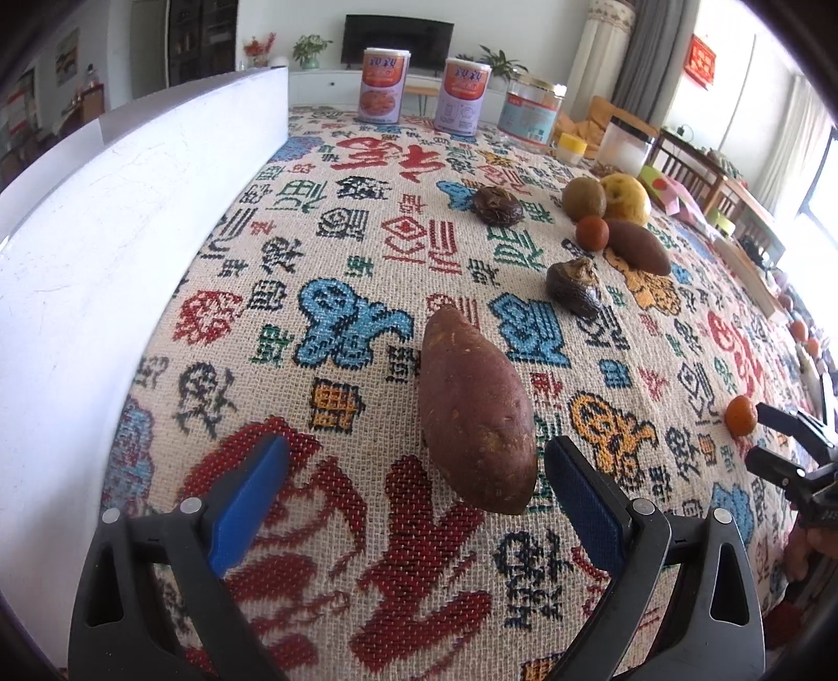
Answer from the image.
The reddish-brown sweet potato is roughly 4 cm across.
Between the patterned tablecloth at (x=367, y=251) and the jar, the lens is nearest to the patterned tablecloth.
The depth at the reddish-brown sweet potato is 10 cm.
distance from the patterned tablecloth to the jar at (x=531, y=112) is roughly 38 cm
